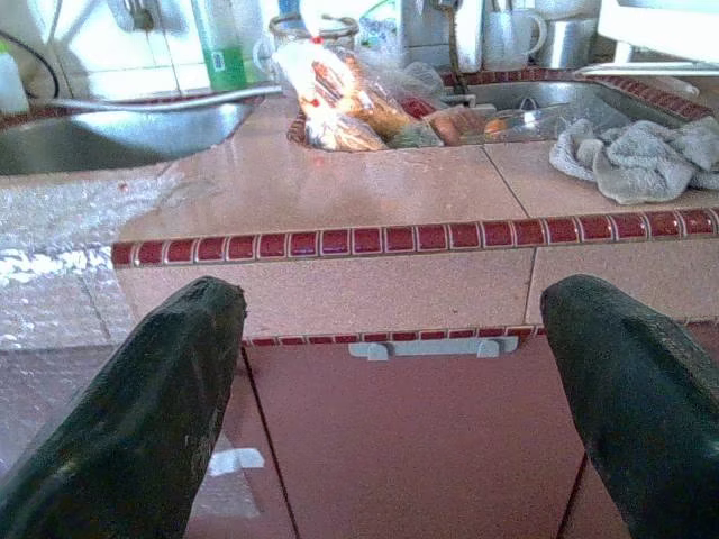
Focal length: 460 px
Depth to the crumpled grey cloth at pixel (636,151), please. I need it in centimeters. 30
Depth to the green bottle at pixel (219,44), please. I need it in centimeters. 69
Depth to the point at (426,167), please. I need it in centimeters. 36
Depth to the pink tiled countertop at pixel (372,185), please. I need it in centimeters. 33
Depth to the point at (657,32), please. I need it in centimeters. 50
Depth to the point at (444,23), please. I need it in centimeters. 67
